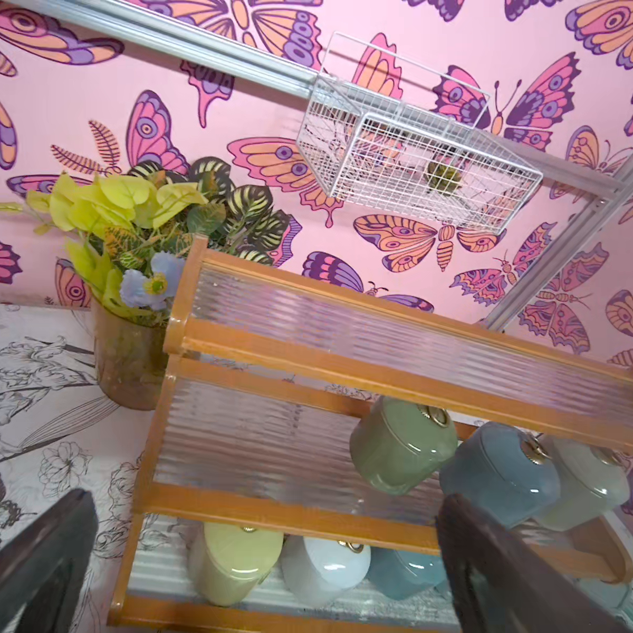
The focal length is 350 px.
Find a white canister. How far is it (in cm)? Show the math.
Position in the image: (323, 565)
Edge pixels: (281, 568), (363, 578)
Size in the image = sqrt((363 - 281)^2 + (578 - 568)^2) = 83 px
Actual size: about 8.8 cm
Depth = focal length * actual size / size in the image = 350 * 8.8 / 83 = 37.1 cm
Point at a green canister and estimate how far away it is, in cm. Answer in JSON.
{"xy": [403, 440], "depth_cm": 30.3}
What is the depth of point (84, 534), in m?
0.09
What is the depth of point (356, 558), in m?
0.35
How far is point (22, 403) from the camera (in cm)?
45.4
